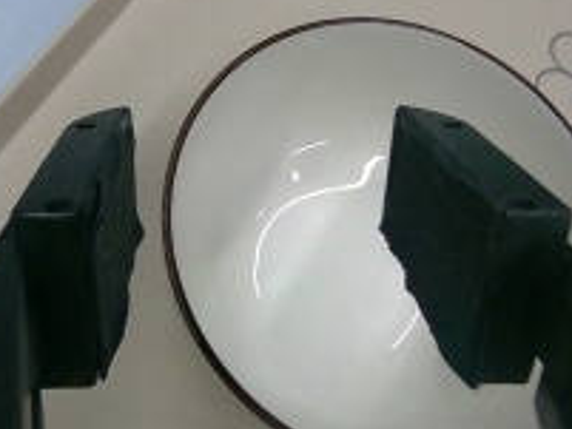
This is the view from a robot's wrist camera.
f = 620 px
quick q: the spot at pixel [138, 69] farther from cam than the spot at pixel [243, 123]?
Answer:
Yes.
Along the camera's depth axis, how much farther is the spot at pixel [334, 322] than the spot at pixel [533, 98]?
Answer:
1.1 inches.
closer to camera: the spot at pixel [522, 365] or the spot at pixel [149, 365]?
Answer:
The spot at pixel [522, 365].
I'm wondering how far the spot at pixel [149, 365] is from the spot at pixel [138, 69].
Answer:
4.1 inches.
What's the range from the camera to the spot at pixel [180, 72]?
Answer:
8.8 inches.
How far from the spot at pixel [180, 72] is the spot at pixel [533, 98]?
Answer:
4.7 inches.
